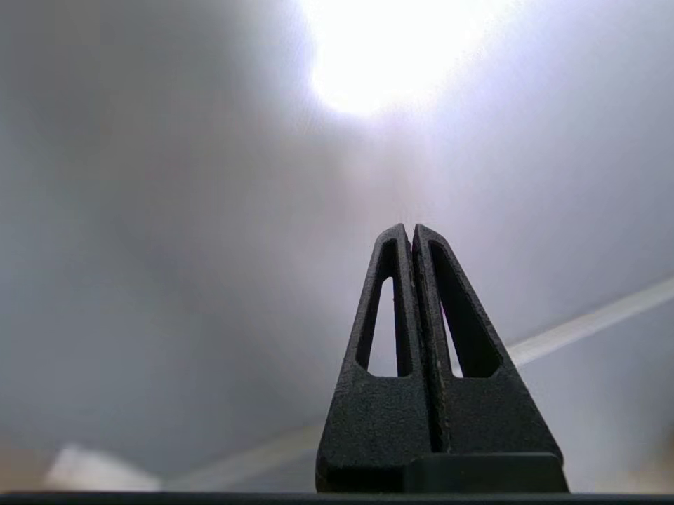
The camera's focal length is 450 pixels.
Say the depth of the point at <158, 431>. 0.294 metres, roughly.
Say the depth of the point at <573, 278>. 0.286 metres, roughly.
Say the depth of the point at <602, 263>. 0.281 metres, roughly.
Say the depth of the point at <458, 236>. 0.230 metres, roughly.
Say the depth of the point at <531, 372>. 0.362 metres, roughly.
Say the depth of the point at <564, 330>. 0.334 metres, roughly.
